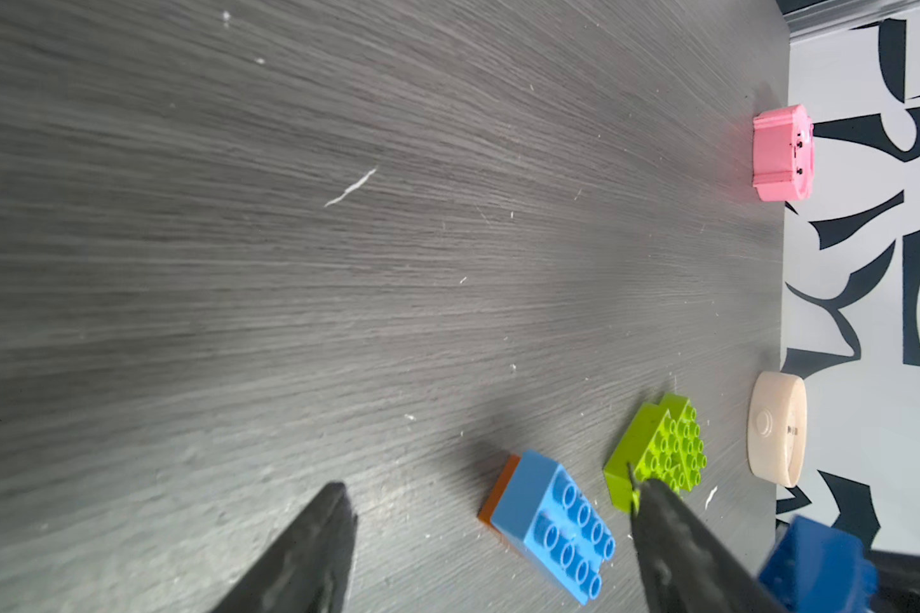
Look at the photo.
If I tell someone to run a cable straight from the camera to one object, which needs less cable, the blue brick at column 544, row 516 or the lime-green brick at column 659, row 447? the blue brick
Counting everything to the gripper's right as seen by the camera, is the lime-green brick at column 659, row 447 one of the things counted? yes
